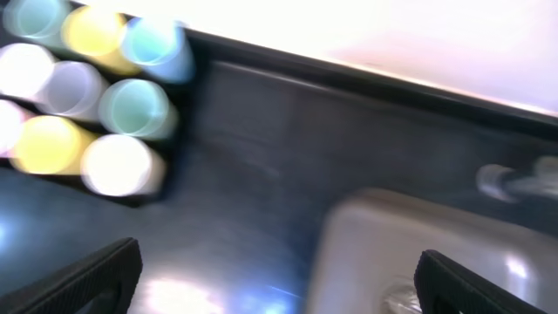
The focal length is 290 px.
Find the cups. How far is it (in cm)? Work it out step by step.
Pixel: (83, 97)
Edges: (46, 83), (100, 96)
Span in the image = √((100 - 46)² + (96 - 83)²) = 56 px
Physical span ≈ 7.5 cm
Depth = focal length × physical span / span in the image = 290 × 7.5 / 56 = 38.8 cm
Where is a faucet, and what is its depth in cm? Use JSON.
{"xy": [514, 184], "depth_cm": 36.1}
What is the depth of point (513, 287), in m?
0.383
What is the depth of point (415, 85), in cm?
39.2
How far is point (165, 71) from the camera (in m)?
0.388
